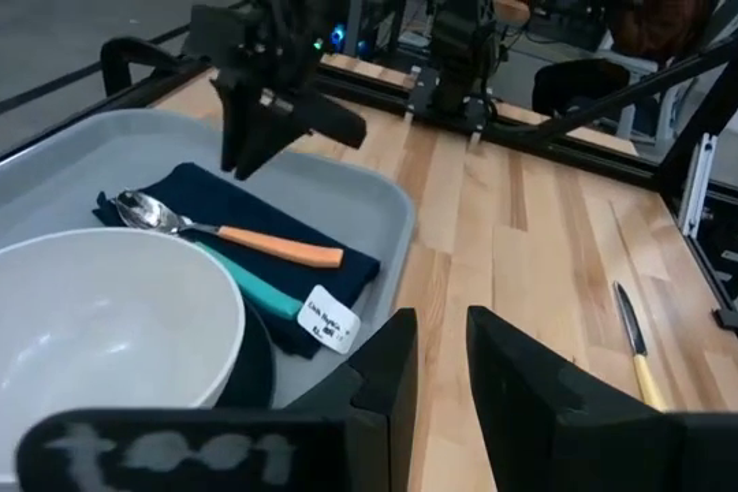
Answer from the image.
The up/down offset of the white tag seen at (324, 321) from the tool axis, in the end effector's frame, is 11.3 cm down.
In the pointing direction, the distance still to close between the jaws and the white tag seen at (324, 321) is 20.5 cm.
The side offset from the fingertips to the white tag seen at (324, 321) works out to 7.4 cm to the left.
